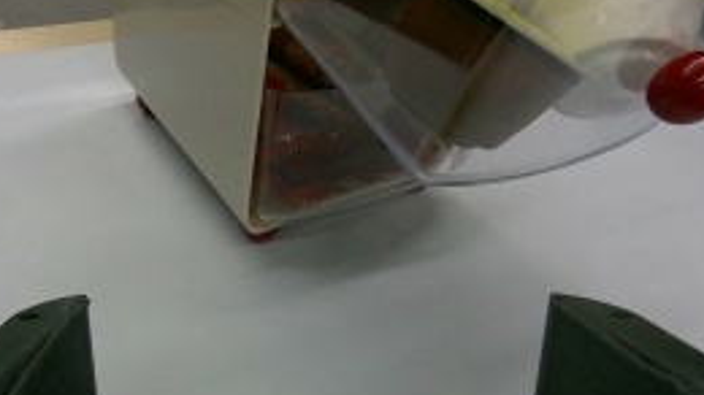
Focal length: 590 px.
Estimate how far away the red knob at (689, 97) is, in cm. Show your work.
Actual span ≈ 1.7 cm
Opposite edges: (689, 52), (689, 123)
Span in pixels = 123 - 52 = 71 px
Depth = focal length · actual span / span in pixels = 590 · 1.7 / 71 = 14.1 cm
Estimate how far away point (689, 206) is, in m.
0.323
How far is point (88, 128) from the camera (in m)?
0.324
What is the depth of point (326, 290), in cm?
25.0
